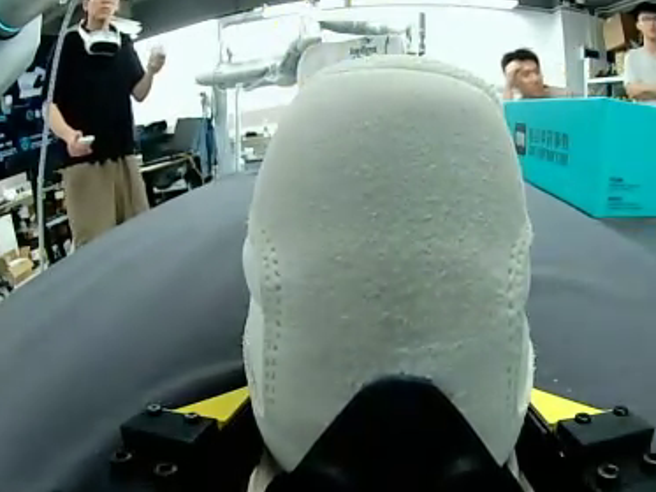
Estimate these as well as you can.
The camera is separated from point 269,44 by 1779 mm.
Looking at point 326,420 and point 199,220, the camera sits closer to point 326,420.
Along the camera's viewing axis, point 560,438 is 62 mm out.
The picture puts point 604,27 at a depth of 3244 mm.
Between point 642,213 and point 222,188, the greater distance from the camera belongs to point 222,188.
